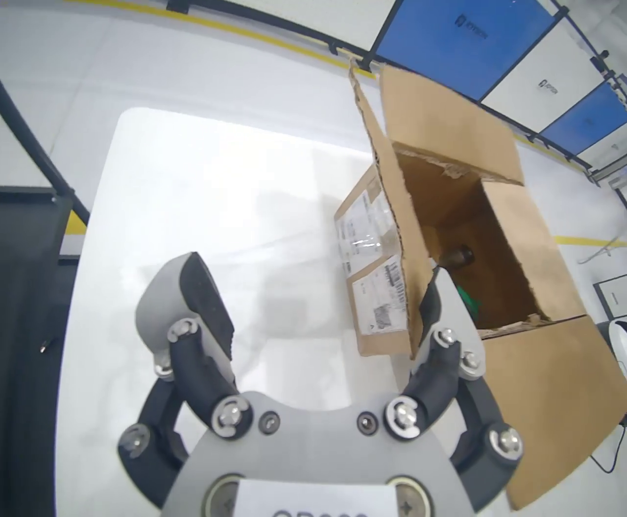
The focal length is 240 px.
- depth at the dark bottle @ x=457, y=254 (cm): 43.2
- depth at pixel x=495, y=229 (cm): 40.3
- depth at pixel x=481, y=224 (cm): 42.8
